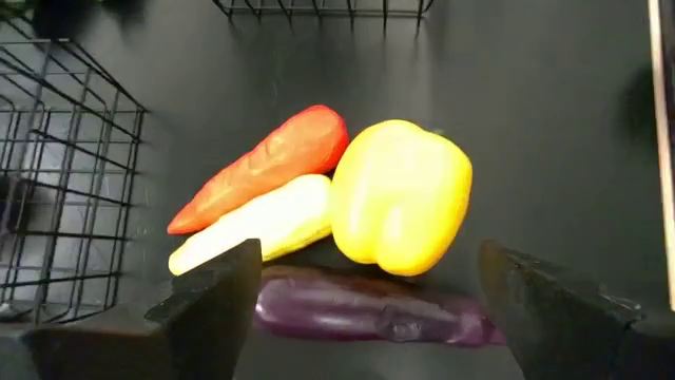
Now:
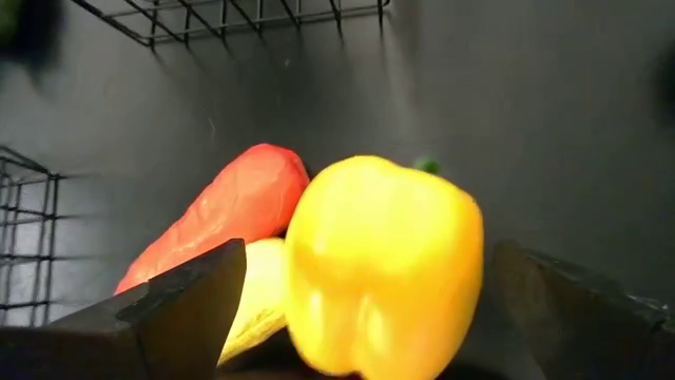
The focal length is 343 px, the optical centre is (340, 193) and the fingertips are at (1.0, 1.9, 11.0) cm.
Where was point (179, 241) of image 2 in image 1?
[249, 167]
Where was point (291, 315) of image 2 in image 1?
[334, 225]
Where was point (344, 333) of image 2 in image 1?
[371, 238]
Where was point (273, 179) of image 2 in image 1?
[327, 132]
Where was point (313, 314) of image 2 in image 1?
[351, 224]
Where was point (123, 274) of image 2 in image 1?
[201, 187]
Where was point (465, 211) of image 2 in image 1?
[463, 161]
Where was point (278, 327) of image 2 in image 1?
[317, 238]
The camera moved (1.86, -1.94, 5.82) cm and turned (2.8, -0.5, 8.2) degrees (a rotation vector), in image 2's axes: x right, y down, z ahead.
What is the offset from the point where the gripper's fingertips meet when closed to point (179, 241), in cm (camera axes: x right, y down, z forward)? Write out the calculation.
In image 1: (249, 167)
Lens distortion: small
Without the rotation = (249, 167) rotated by (-2.8, 0.5, -8.2) degrees = (251, 197)
Parallax in x = 251 - 179 = 72 px
Pixels from centre = 251 - 340 = -89 px
Depth = (focal length · move right - pixels from centre · move ahead) / parallax = (343 · 1.86 - (-89) · 5.82) / 72 = (637.98 - (-517.98)) / 72 = 1155.96 / 72 = 16.1 cm
Right of the camera = (x - centre x) · depth / focal length = (179 - 340) · 16.1 / 343 = -7.6 cm
Down from the camera = (y - centre y) · depth / focal length = (241 - 193) · 16.1 / 343 = 2.3 cm
Offset = (right, down, depth) - fingertips = (-7.6, 2.3, 16.1) - (1.0, 1.9, 11.0) = (-8.6, 0.4, 5.1) cm
Between the fingers? no
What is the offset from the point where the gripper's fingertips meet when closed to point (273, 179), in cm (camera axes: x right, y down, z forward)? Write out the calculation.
In image 1: (327, 132)
Lens distortion: small
Without the rotation = (327, 132) rotated by (-2.8, 0.5, -8.2) degrees = (323, 151)
Parallax in x = 323 - 273 = 50 px
Pixels from centre = 323 - 340 = -17 px
Depth = (focal length · move right - pixels from centre · move ahead) / parallax = (343 · 1.86 - (-17) · 5.82) / 50 = (637.98 - (-98.94)) / 50 = 736.92 / 50 = 14.7 cm
Right of the camera = (x - centre x) · depth / focal length = (273 - 340) · 14.7 / 343 = -2.9 cm
Down from the camera = (y - centre y) · depth / focal length = (179 - 193) · 14.7 / 343 = -0.6 cm
Offset = (right, down, depth) - fingertips = (-2.9, -0.6, 14.7) - (1.0, 1.9, 11.0) = (-3.9, -2.5, 3.7) cm
Between the fingers? no
